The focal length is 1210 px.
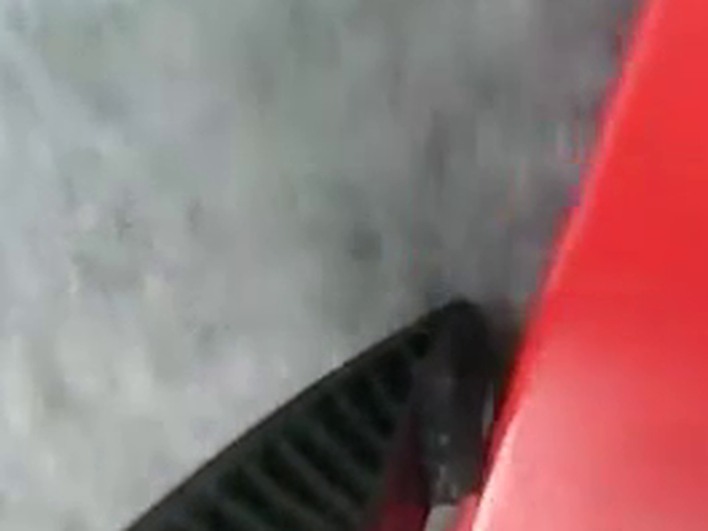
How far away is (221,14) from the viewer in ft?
0.340

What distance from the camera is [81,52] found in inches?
4.24

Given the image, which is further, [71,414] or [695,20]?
[71,414]

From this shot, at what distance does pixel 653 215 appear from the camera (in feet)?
0.323

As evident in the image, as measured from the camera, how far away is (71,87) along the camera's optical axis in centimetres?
10.9

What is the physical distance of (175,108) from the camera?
4.27 inches

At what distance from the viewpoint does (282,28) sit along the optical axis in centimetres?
10.3

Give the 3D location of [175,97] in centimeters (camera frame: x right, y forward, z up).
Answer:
(-1.5, 10.8, 1.5)

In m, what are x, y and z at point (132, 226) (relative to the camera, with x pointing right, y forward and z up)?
(-0.020, 0.115, 0.004)

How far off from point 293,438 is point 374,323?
0.56 inches

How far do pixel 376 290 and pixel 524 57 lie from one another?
0.086 ft

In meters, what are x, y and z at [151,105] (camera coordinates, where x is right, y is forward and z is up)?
(-0.017, 0.109, 0.014)

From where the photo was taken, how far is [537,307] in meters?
0.106

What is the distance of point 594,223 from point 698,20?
0.063 feet

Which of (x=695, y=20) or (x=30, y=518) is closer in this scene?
(x=695, y=20)

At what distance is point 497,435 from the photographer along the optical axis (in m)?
0.112

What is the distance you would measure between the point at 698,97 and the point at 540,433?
3.4 centimetres

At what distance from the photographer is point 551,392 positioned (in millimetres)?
107

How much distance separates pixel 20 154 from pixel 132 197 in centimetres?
1.0

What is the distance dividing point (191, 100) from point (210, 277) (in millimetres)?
17
